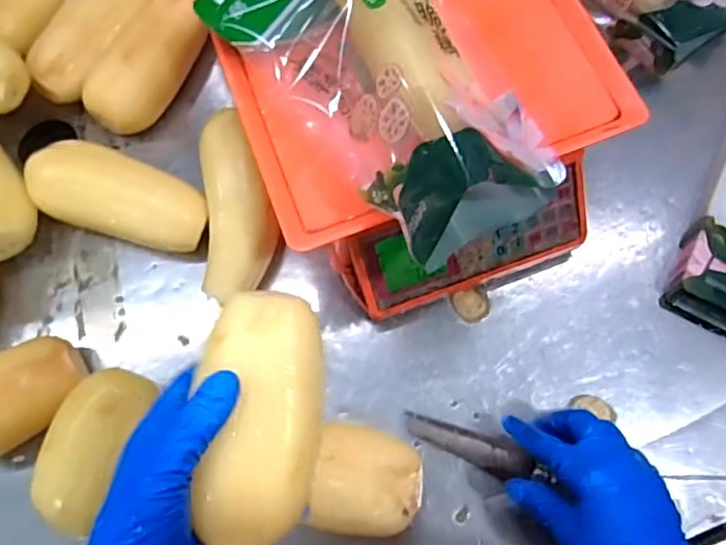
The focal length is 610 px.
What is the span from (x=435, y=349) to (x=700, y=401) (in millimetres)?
232

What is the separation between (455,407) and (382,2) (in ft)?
1.091

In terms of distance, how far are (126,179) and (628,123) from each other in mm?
423

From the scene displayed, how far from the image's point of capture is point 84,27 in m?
0.591

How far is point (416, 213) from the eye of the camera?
382 millimetres

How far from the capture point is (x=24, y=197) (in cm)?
54.9

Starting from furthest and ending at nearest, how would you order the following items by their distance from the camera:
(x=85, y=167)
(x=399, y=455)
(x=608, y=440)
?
(x=85, y=167) → (x=399, y=455) → (x=608, y=440)

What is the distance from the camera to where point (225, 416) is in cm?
30.1

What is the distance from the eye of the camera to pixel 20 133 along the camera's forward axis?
24.63 inches

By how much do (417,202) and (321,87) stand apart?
15.0 cm

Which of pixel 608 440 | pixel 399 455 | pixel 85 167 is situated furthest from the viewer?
pixel 85 167

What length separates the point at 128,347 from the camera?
0.562 metres

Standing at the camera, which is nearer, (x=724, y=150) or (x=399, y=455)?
(x=399, y=455)

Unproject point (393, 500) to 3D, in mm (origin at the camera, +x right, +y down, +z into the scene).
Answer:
(24, 169, 472)

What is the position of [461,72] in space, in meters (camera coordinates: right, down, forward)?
(0.069, -0.140, 0.413)

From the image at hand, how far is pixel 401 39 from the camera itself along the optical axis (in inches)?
15.92

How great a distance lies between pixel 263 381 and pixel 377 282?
0.701 feet

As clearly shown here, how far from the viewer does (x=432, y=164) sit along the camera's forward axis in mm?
365

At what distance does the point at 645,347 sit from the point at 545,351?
0.292 ft

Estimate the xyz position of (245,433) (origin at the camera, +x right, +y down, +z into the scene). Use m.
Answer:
(-0.055, 0.076, 0.305)

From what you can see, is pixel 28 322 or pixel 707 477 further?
pixel 28 322

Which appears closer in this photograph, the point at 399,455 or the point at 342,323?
the point at 399,455

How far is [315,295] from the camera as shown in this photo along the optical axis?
57.2 cm
